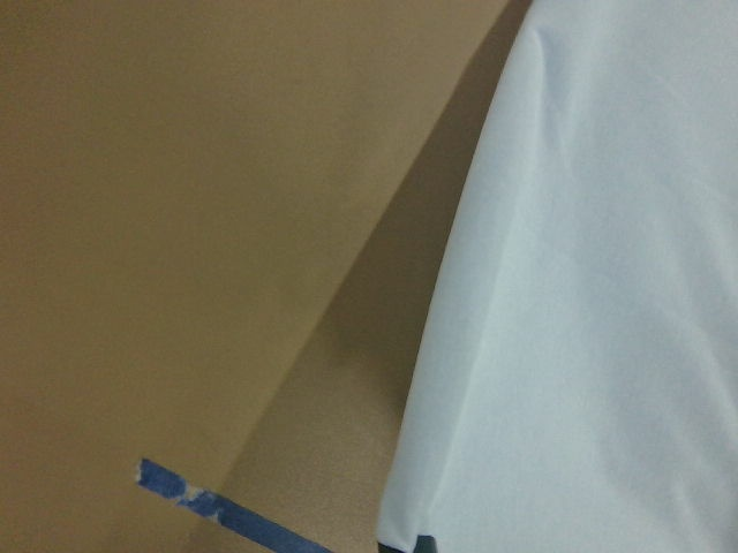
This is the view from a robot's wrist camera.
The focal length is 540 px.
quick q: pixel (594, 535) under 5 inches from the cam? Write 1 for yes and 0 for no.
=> 0
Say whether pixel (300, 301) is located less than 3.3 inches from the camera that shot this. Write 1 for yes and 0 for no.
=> 0
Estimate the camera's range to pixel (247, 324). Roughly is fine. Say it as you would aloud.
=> Eight inches.
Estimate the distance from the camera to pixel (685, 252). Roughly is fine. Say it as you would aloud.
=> Nine inches.
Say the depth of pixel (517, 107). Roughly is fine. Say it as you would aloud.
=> Eight inches.
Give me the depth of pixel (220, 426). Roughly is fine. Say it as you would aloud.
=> Eight inches.
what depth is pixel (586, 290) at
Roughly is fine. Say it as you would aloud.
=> Eight inches.
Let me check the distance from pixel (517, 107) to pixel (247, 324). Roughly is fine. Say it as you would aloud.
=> Five inches.
